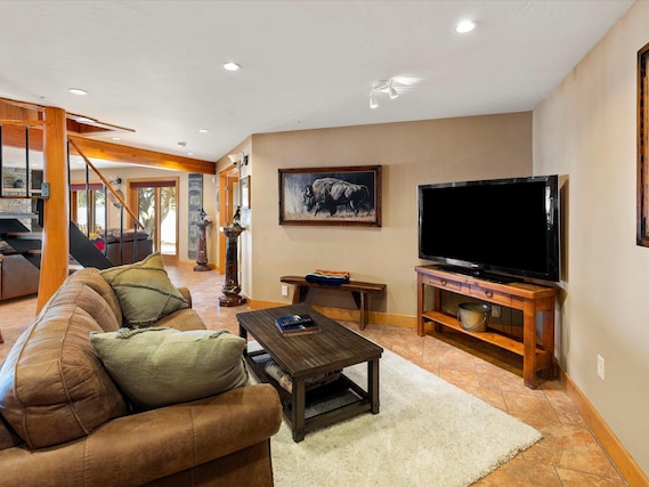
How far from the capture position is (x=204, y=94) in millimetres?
3061

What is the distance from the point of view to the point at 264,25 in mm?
1958

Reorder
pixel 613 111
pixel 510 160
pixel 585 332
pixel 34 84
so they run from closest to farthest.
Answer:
pixel 613 111
pixel 585 332
pixel 34 84
pixel 510 160

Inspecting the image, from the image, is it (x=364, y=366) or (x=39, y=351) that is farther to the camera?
(x=364, y=366)

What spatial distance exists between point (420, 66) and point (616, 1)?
1.06 meters

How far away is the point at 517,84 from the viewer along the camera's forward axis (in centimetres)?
277

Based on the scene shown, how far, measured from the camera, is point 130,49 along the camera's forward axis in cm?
224

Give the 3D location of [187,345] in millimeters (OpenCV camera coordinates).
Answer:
(-453, 335, 1169)

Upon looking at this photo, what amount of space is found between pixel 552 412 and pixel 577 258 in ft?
3.31

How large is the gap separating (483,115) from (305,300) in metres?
2.81

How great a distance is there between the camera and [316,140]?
4.20 meters

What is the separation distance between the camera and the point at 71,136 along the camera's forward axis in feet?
15.3

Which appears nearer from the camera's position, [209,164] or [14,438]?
[14,438]

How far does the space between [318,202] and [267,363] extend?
2134 millimetres

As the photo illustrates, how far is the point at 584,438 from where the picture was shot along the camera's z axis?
1996 mm

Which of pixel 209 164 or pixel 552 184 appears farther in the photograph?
pixel 209 164

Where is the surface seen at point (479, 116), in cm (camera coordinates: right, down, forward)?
(155, -127, 356)

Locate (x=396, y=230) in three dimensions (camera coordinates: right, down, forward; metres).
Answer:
(0.80, -0.14, 3.94)

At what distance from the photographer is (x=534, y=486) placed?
5.41 feet

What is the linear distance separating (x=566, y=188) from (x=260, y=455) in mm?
2614

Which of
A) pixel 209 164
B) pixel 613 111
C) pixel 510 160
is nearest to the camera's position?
pixel 613 111

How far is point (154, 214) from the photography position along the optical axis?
8541 millimetres

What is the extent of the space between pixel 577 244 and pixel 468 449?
152 cm
